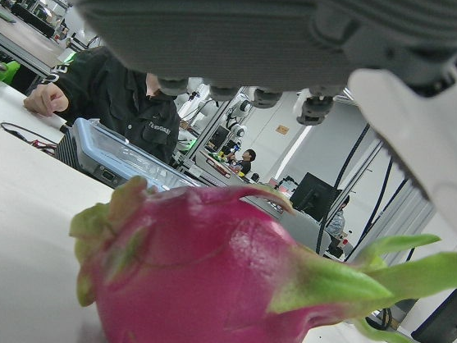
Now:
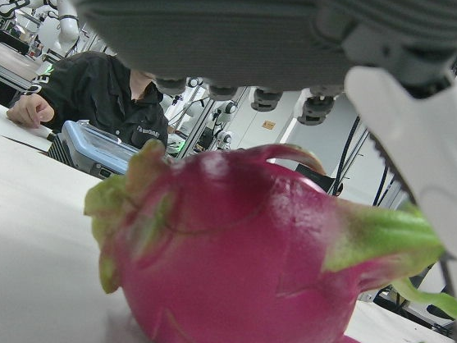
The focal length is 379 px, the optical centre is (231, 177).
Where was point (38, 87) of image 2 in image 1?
[56, 76]
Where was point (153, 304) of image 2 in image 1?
[118, 323]
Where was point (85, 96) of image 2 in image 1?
[102, 89]
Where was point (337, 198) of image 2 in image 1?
[293, 244]
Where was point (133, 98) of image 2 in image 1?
[148, 94]
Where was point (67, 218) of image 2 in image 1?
[61, 224]
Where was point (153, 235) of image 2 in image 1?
[124, 264]
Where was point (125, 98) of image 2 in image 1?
[140, 94]
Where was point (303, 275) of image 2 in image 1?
[250, 313]
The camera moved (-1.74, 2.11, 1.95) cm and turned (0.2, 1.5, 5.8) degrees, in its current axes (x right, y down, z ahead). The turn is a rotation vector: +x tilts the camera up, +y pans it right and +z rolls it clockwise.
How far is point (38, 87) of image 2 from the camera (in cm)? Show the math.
Match in image 1: (56, 76)
Lens distortion: small
With the camera's turn undone = (56, 76) rotated by (-0.2, -1.5, -5.8) degrees = (35, 95)
Parallax in y = 95 - 87 = 8 px, too small to triangulate
Depth ~ 121.4 cm
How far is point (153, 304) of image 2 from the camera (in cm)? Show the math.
Match in image 1: (118, 323)
Lens distortion: small
With the camera's turn undone = (118, 323) rotated by (-0.2, -1.5, -5.8) degrees = (123, 337)
Parallax in y = 337 - 304 = 33 px
Pixels from centre = 337 - 177 = 160 px
Depth = (focal length * move down - pixels from centre * move ahead) / parallax = (379 * 2.11 - 160 * 1.95) / 33 = (799.69 - 312) / 33 = 487.69 / 33 = 14.8 cm
